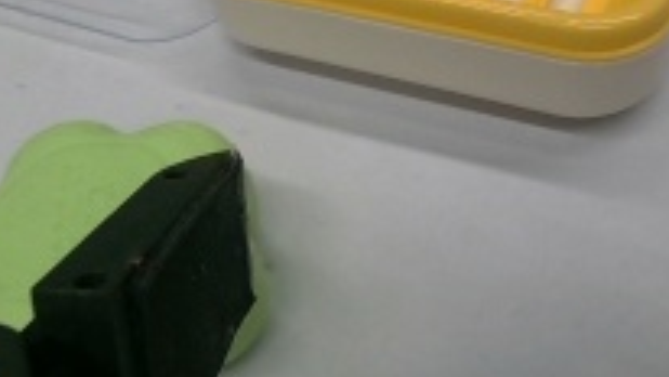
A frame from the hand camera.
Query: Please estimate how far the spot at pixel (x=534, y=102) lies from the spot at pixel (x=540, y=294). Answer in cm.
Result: 4.9
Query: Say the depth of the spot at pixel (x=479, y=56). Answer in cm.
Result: 16.8
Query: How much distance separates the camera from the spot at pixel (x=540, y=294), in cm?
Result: 15.4
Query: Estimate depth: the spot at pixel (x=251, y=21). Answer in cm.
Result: 19.7
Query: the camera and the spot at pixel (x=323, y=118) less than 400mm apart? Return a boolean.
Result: true
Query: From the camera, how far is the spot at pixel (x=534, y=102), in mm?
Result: 172
